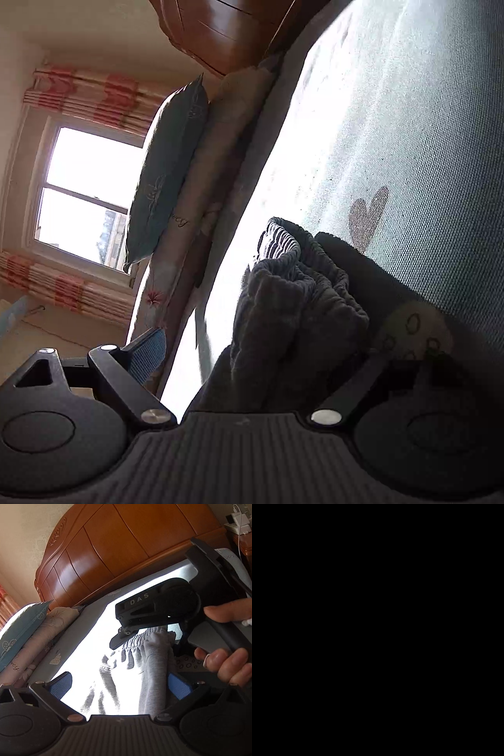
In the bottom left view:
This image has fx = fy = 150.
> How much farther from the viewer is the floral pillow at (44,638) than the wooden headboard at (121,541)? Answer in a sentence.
The additional distance from the camera to the floral pillow at (44,638), beyond the wooden headboard at (121,541), is 21.8 cm.
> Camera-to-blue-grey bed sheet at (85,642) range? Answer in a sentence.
The camera is separated from the blue-grey bed sheet at (85,642) by 58.7 cm.
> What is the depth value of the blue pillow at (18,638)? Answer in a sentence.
The blue pillow at (18,638) appears at a camera distance of 77.1 cm.
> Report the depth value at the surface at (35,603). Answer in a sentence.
The distance from the camera to the surface at (35,603) is 94.2 cm.
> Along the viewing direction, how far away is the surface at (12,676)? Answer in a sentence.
The estimated depth of the surface at (12,676) from the camera is 70.2 cm.
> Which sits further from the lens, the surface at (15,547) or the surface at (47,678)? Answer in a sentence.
Of the pair the surface at (47,678) and the surface at (15,547), the one farther out is the surface at (15,547).
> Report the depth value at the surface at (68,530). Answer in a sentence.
The surface at (68,530) sits 80.5 cm from the camera.
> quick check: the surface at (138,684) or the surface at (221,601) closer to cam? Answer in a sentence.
Comparing the surface at (138,684) with the surface at (221,601), the nearer to the camera is the surface at (221,601).
